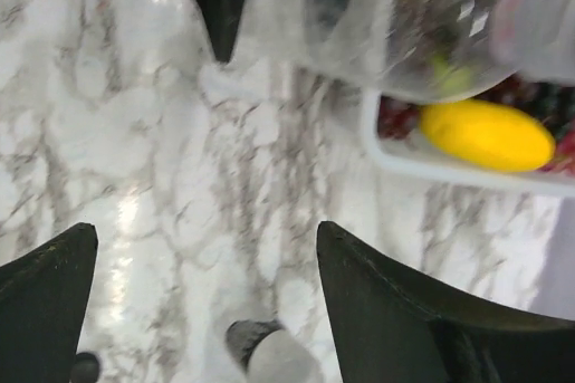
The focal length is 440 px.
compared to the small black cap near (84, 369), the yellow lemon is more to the right in this shot.
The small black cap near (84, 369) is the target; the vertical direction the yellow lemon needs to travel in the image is down.
